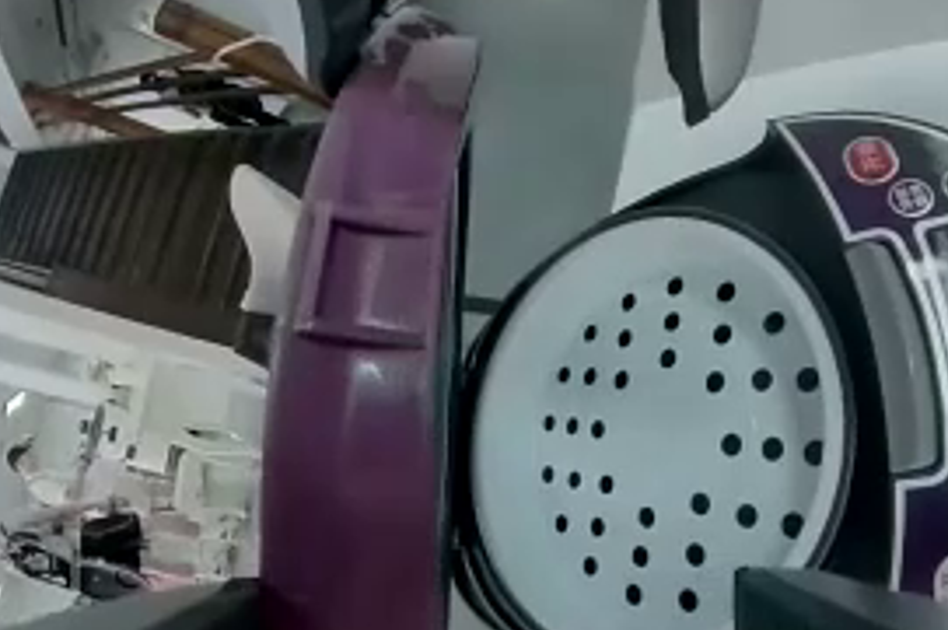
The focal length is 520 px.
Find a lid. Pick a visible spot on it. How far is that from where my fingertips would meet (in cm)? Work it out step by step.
Where the fingertips would meet: pixel (524, 567), depth ~ 11.0 cm
Lid: pixel (376, 386), depth ~ 9.1 cm
Forward = object depth - fingertip depth = 9.1 - 11.0 = -1.9 cm
Right of the fingertips ~ -2.8 cm
Down from the fingertips ~ -4.3 cm
Straight-line distance = sqrt(forward**2 + right**2 + down**2) = sqrt((-1.9)**2 + (-2.8)**2 + (-4.3)**2) = 5.5 cm
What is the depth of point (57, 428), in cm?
346.6
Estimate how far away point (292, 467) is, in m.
0.09
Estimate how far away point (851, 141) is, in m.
0.18
